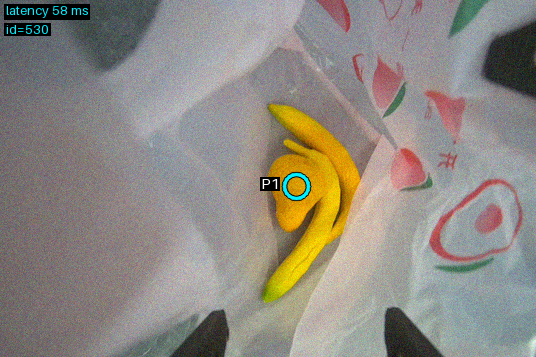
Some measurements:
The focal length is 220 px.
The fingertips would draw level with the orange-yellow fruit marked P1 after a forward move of 164 mm.
